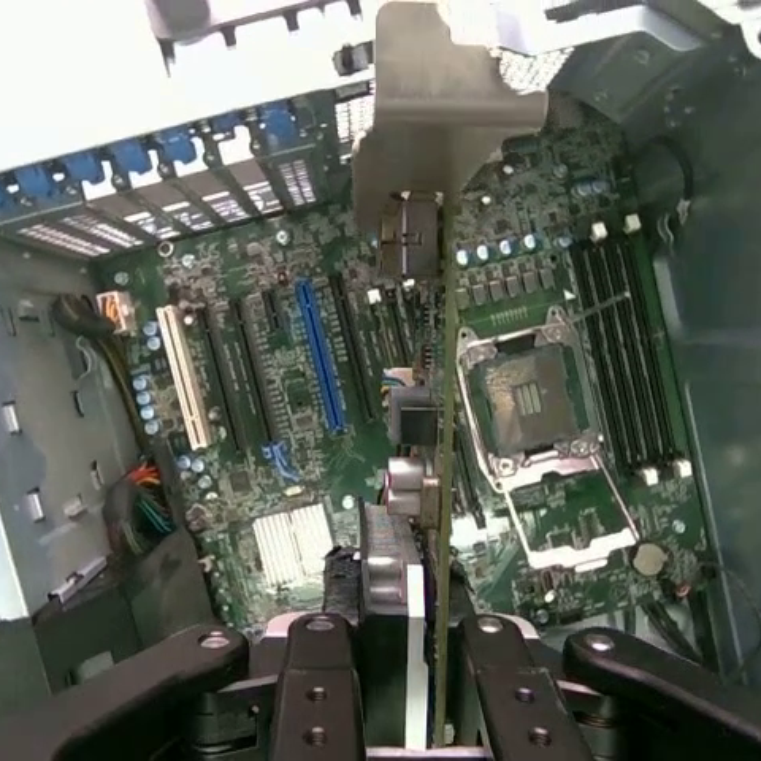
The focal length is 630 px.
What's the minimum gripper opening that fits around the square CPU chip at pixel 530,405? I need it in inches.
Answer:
Around 1.9 in, I'd say.
